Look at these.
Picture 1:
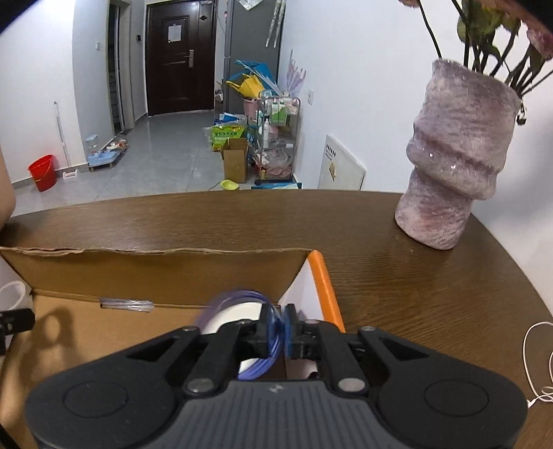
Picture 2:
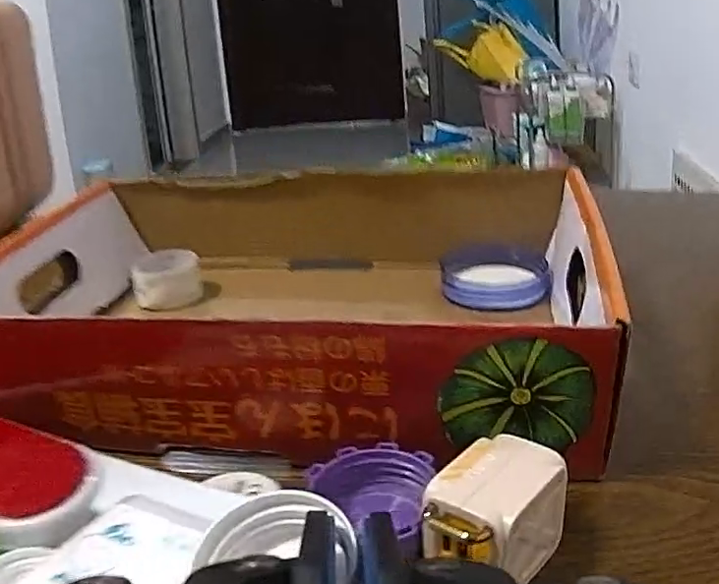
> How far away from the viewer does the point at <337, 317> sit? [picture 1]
Somewhere near 13.4 centimeters.
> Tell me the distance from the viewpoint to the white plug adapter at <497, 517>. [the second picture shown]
21.2 centimeters, roughly.
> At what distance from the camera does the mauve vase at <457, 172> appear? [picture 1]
Depth: 23.7 centimeters.
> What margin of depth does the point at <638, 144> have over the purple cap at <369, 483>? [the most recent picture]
My estimate is 152.0 centimeters.
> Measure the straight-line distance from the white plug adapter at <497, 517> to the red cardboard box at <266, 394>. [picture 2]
It's about 11.3 centimeters.
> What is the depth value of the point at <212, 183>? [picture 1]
That's 198.9 centimeters.
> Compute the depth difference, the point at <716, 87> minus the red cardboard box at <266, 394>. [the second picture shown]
It's 93.7 centimeters farther away.
